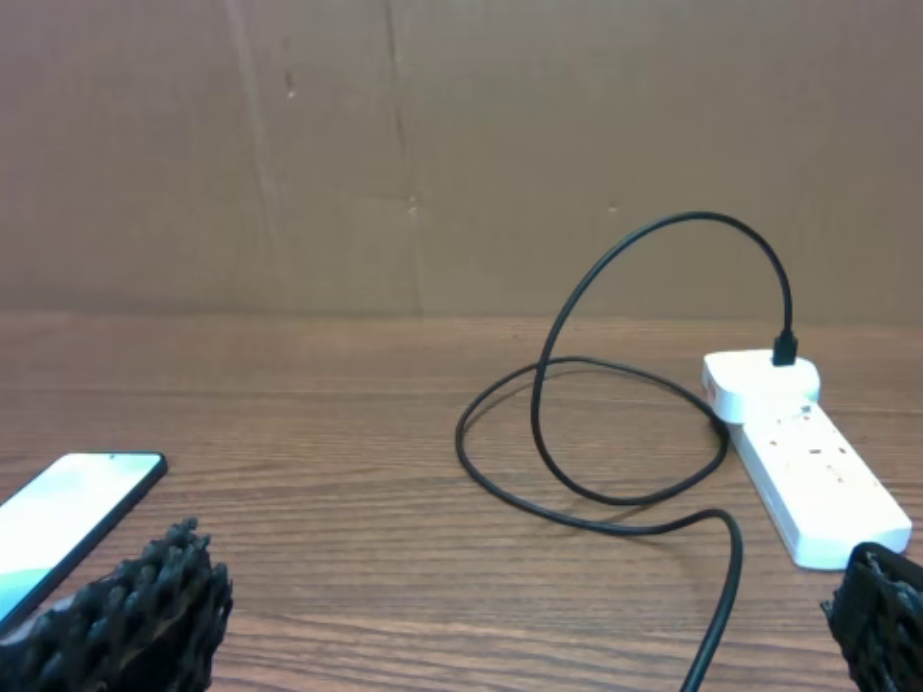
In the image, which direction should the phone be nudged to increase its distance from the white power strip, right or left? left
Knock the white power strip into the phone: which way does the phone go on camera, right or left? left
